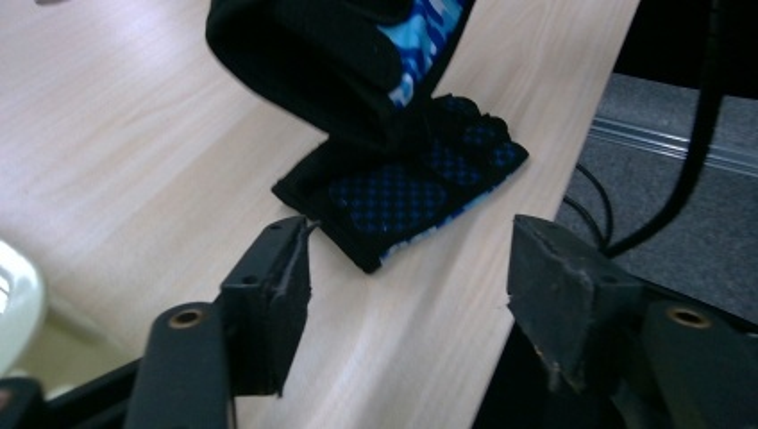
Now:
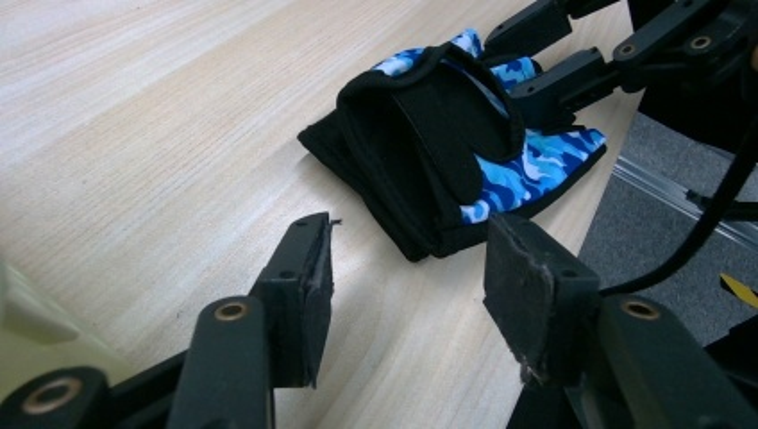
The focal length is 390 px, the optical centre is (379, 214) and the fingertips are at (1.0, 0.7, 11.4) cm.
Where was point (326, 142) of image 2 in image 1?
[292, 191]
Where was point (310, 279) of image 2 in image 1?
[274, 285]
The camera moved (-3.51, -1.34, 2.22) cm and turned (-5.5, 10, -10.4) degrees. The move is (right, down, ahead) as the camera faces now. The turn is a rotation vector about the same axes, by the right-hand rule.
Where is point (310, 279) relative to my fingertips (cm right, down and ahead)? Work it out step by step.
Same point in image 1: (274, 285)
Lens distortion: small
Corrected for the turn = (274, 285) rotated by (5.5, -10, 10.4) degrees = (190, 223)
Disparity in x = 190 - 310 = -120 px
Pixels from centre = 190 - 379 = -189 px
Depth = (focal length * move right - pixels from centre * move ahead) / disparity = (390 * (-3.51) - (-189) * 2.22) / (-120) = (-1368.9 - (-419.58)) / (-120) = -949.32 / (-120) = 7.9 cm
Right of the camera = (x - centre x) * depth / focal length = (310 - 379) * 7.9 / 390 = -1.4 cm
Down from the camera = (y - centre y) * depth / focal length = (279 - 214) * 7.9 / 390 = 1.3 cm
From the fingertips = (right, down, depth) - fingertips = (-1.4, 1.3, 7.9) - (1.0, 0.7, 11.4) = (-2.4, 0.6, -3.5) cm
Between the fingers? maybe
